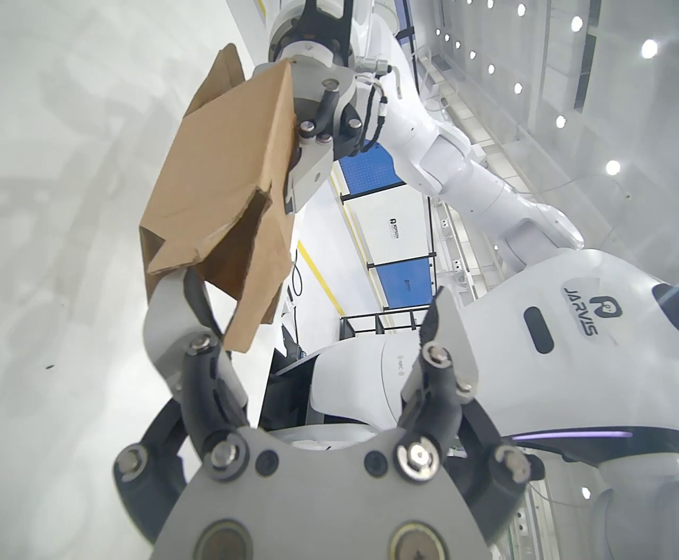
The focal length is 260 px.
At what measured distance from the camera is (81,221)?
191 mm

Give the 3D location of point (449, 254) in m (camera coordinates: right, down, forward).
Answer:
(2.304, -0.551, 4.633)

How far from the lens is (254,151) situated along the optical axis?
10.2 centimetres

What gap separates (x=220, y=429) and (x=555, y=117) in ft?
18.574

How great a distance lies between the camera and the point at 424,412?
0.237 feet

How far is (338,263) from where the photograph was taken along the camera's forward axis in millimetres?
2954

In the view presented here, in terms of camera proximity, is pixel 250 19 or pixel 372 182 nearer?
pixel 250 19

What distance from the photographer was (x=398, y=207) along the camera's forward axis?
340.1cm

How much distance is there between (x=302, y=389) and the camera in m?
0.719

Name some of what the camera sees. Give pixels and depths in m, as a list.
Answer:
- carton (228, 169): 0.105 m

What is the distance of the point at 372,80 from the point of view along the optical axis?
0.222 metres

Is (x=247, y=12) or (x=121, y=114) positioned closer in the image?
(x=121, y=114)

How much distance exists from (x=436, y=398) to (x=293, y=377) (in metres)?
0.744

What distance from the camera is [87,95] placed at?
202mm

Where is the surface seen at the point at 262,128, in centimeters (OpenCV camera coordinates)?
(-2.6, -6.6, 10.6)

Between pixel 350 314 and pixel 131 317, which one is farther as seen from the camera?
pixel 350 314

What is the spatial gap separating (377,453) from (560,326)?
15.21 inches

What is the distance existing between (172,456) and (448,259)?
515.4 cm
